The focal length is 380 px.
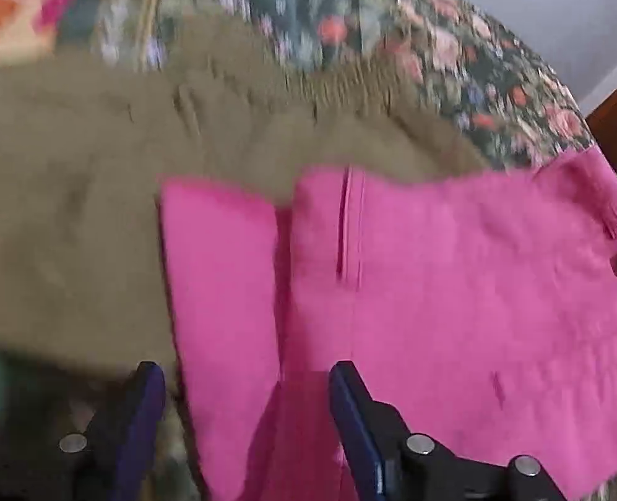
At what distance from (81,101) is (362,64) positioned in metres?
0.190

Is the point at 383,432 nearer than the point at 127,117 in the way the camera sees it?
Yes

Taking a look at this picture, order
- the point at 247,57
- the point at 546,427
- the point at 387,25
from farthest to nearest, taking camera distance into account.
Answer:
1. the point at 387,25
2. the point at 247,57
3. the point at 546,427

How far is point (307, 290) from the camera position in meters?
0.139

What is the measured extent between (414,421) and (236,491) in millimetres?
68

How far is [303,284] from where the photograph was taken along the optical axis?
0.141 meters

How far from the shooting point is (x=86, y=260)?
12.7cm

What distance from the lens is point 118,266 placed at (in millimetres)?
136

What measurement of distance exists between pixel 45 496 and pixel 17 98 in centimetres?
17.5

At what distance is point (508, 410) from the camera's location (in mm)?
128

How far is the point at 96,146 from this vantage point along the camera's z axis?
15.0 centimetres

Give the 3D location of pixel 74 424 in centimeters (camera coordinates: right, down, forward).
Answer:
(-7.7, 5.9, 10.0)

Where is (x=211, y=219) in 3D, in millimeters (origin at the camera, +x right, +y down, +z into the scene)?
(-39, -13, 153)

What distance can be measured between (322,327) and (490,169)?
179mm

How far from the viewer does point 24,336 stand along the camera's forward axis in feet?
0.309

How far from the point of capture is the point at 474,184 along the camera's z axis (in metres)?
0.178

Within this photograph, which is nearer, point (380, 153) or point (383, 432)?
point (383, 432)

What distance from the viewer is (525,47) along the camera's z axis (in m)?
0.449

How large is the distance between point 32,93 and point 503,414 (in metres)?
0.256

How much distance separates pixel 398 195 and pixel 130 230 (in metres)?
0.114

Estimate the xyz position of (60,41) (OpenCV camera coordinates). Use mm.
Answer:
(-143, -132, 169)

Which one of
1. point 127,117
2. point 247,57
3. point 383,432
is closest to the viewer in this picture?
point 383,432

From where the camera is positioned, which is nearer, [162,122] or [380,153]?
[162,122]
